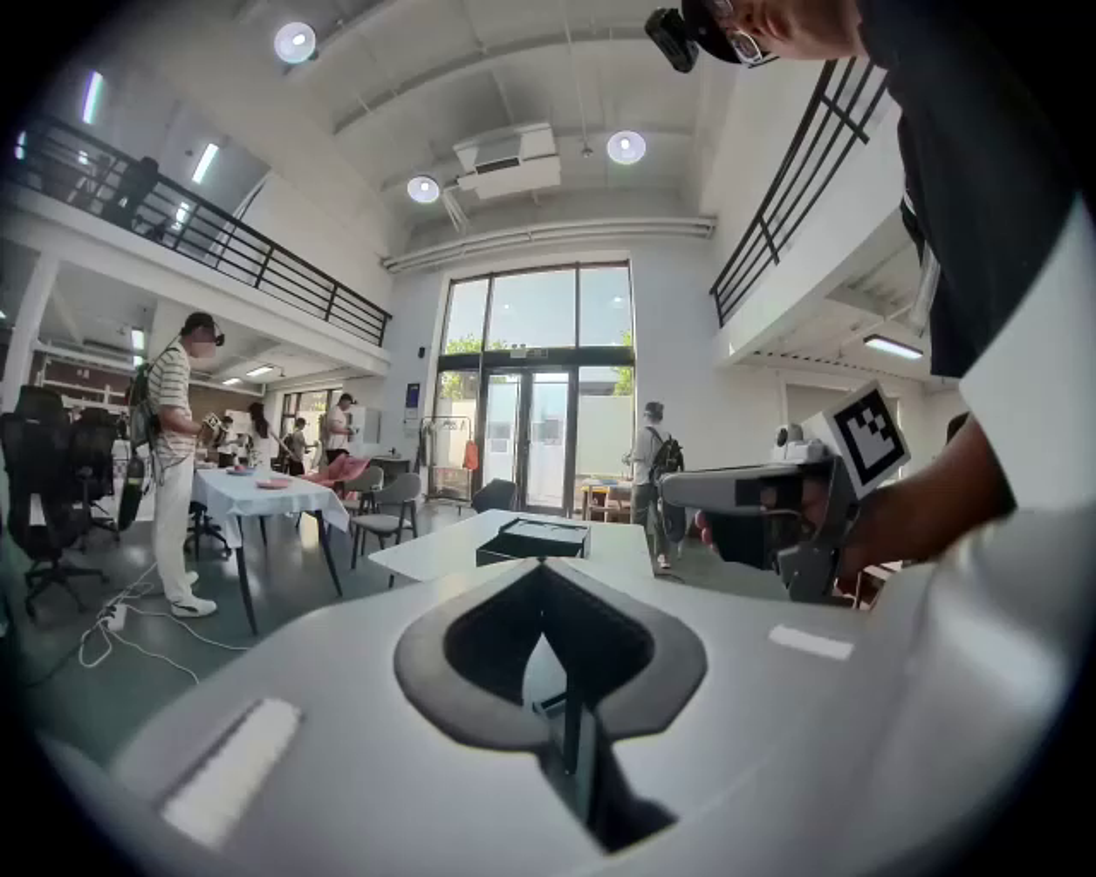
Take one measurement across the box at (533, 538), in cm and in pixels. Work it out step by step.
Actual size: about 28.3 cm
Endpoints: (485, 543), (587, 534)
Apparent size = sqrt((587 - 485)^2 + (543 - 534)^2) = 102 px
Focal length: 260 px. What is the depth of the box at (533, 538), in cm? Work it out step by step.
Distance = focal length * actual size / apparent size = 260 * 28.3 / 102 = 72.1 cm
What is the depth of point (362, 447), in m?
4.015
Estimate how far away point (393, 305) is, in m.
4.612
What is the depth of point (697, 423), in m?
3.421
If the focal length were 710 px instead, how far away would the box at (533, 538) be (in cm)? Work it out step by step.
Distance = focal length * actual size / apparent size = 710 * 28.3 / 102 = 197.0 cm
